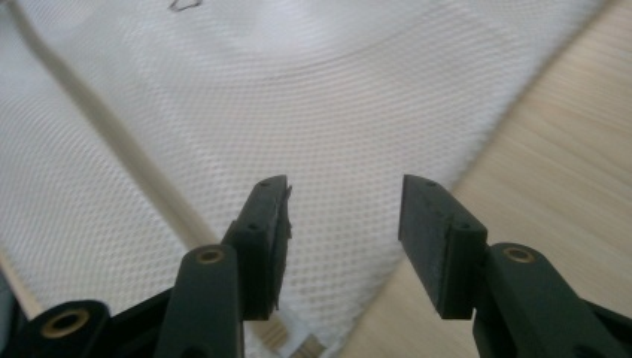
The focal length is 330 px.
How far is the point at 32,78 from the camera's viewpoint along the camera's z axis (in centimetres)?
25.0

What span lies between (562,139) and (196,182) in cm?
19.4

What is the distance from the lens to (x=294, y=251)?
0.16 metres

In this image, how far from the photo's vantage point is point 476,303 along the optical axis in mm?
72

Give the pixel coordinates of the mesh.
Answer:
(313, 112)

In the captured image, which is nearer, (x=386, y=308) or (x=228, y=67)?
(x=386, y=308)

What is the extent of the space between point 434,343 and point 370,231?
0.05m

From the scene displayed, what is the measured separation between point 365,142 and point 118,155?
0.15 metres

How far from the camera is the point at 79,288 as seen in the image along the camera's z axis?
0.548ft

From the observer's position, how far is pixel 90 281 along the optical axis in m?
0.17

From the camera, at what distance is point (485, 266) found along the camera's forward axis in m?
0.07

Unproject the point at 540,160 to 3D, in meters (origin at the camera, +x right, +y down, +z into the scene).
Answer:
(0.111, -0.009, 0.159)

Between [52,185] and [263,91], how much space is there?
143 millimetres

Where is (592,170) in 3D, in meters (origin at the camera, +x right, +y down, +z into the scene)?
(0.132, -0.004, 0.153)

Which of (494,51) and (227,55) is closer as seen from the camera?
(494,51)

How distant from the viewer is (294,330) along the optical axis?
0.14 m

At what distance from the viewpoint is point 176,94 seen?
0.705 ft

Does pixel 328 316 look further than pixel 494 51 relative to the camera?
No
